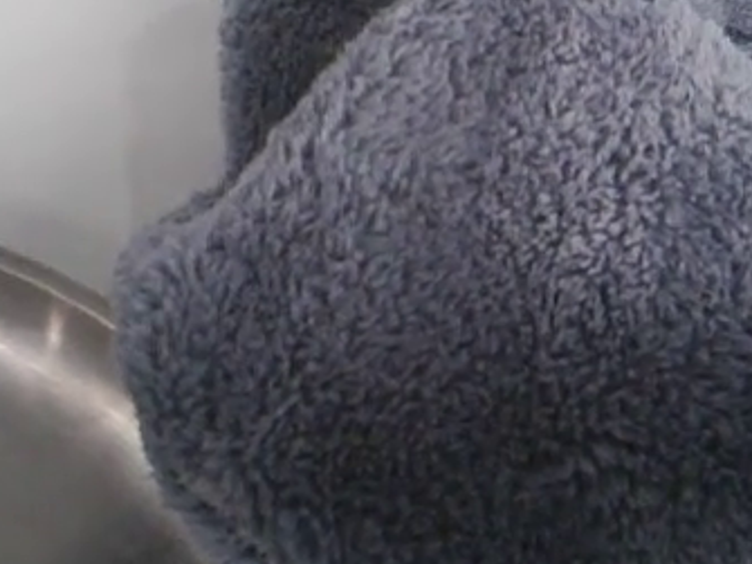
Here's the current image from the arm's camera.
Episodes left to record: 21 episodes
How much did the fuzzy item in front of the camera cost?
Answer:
I can't tell its price from a photo.
To aim at the plush dark grey-blue towel near (551, 286), must I shift up or down in what my camera sees?
Answer:
Up
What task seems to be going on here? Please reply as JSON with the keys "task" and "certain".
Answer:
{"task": "handling a fluffy cloth", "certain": false}
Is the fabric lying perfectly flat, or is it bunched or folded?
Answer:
It looks bunched or folded rather than perfectly flat.
Relative to the hand, does the plush dark grey-blue towel near (551, 286) fall on the left or right?
Answer:
Right
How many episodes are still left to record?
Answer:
There are 21 episodes left to record.
